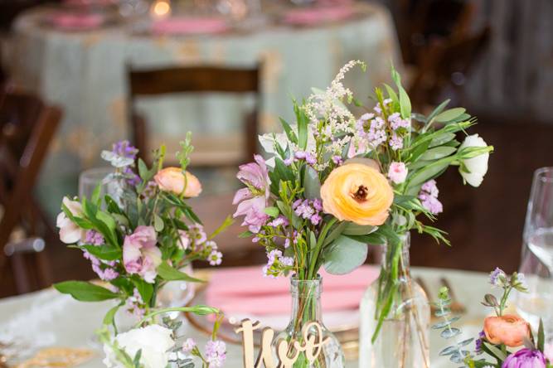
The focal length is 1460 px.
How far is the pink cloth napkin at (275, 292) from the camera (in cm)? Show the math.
Endpoints: (206, 289), (366, 286)
Physical size ≈ 20.0 cm
Size in the image = sqrt((366 - 206)^2 + (289 - 286)^2) = 160 px
Depth = focal length * physical size / size in the image = 1460 * 20.0 / 160 = 182.5 cm
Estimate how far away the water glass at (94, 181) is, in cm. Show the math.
Endpoints: (78, 190), (113, 190)
Physical size ≈ 4.3 cm
Size in the image = 113 - 78 = 35 px
Depth = focal length * physical size / size in the image = 1460 * 4.3 / 35 = 179.4 cm
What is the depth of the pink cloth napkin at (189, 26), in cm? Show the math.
Endpoints: (151, 25), (228, 25)
Physical size ≈ 23.0 cm
Size in the image = 228 - 151 = 77 px
Depth = focal length * physical size / size in the image = 1460 * 23.0 / 77 = 436.1 cm
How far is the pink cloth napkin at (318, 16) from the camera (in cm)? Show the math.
Endpoints: (283, 19), (354, 12)
Physical size ≈ 22.3 cm
Size in the image = sqrt((354 - 283)^2 + (19 - 12)^2) = 71 px
Depth = focal length * physical size / size in the image = 1460 * 22.3 / 71 = 458.6 cm
